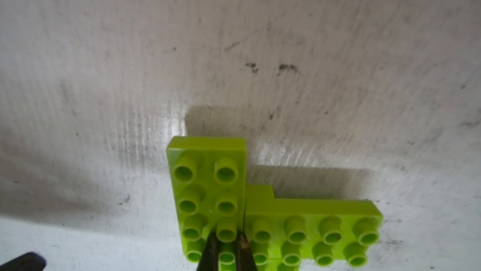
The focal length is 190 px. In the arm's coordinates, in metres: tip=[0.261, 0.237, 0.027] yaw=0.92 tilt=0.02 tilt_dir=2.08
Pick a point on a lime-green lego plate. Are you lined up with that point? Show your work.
Lime-green lego plate: pixel (322, 230)
Where the gripper would land: (228, 246)
Offset right in the picture: about 0.044 m
Offset up in the picture: about 0.010 m
Picture right, in the arm's axes = (cos(yaw), sin(yaw)) = (cos(0.92), sin(0.92)) = (0.606, 0.796)
Picture up, in the arm's axes = (-sin(yaw), cos(yaw)) = (-0.796, 0.606)
Move = offset right * picture right + offset up * picture up = 0.044 * (0.606, 0.796) + 0.010 * (-0.796, 0.606) = (0.019, 0.041) m
Target = tip + move = (0.261, 0.237) + (0.019, 0.041) = (0.280, 0.278) m
Length of the move = sqrt(0.019^2 + 0.041^2) = 0.045 m
Lined up (within 0.02 m)? 0.045 >= 0.02, so no
